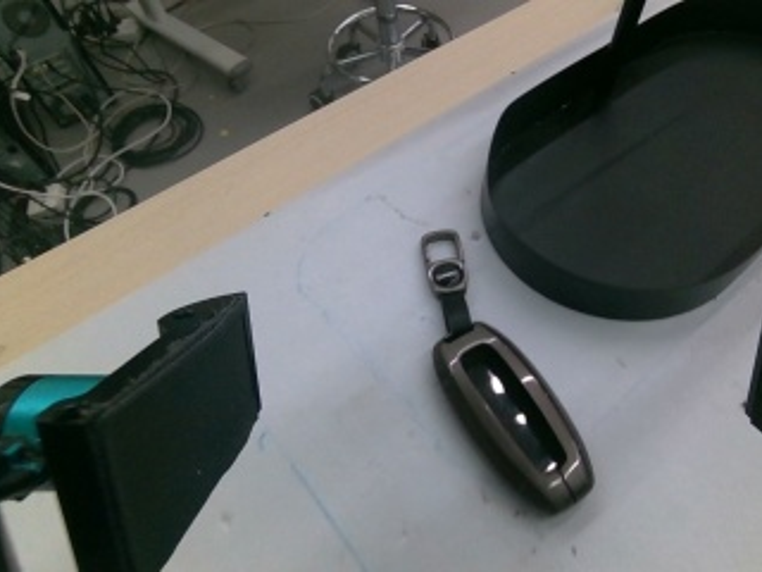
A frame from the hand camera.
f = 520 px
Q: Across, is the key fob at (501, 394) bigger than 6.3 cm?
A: No.
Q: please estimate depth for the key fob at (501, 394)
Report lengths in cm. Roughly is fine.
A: Roughly 22 cm from the viewpoint.
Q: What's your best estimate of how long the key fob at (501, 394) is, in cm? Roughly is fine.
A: Around 8 cm, longest side.
